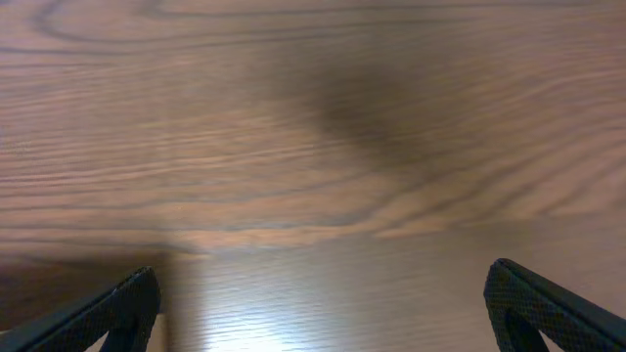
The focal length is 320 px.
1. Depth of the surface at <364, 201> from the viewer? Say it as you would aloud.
Twenty-eight centimetres
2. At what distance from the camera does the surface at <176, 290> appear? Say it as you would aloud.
Twenty-seven centimetres
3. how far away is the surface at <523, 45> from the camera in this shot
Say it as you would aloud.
Thirty centimetres
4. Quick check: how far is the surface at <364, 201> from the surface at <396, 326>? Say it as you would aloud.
Eleven centimetres
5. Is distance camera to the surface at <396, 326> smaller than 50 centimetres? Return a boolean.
True
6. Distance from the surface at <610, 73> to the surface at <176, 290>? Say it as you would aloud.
Forty-four centimetres
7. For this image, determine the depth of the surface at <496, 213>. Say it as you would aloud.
Twenty-seven centimetres
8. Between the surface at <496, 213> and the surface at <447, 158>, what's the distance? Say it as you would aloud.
Six centimetres
